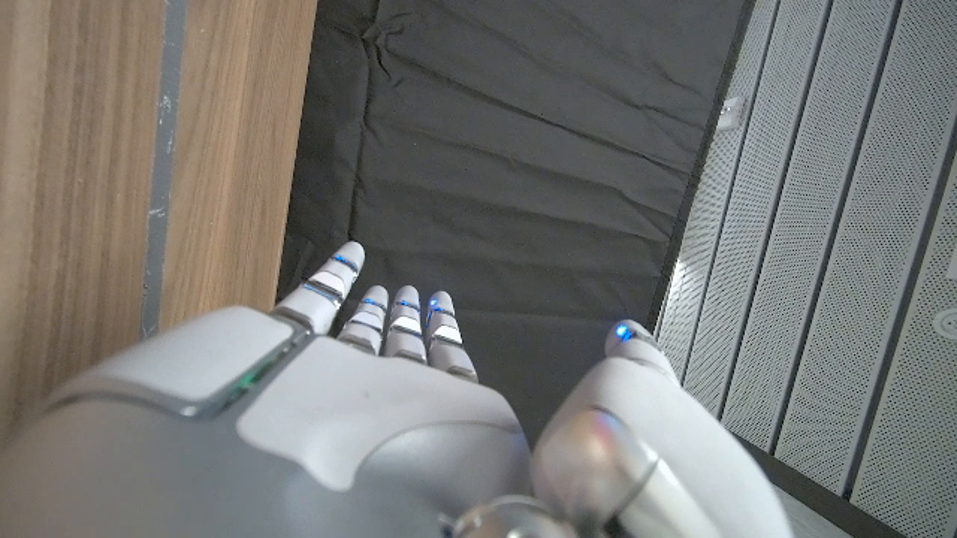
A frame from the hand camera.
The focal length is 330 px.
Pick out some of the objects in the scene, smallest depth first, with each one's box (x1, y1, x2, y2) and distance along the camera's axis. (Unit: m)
- wooden panel: [160, 0, 316, 327], 0.284 m
- black fabric sheet: [280, 0, 745, 441], 0.675 m
- perforated metal panel: [722, 0, 896, 451], 1.122 m
- perforated metal panel: [685, 0, 830, 414], 1.315 m
- perforated metal panel: [658, 0, 778, 378], 1.594 m

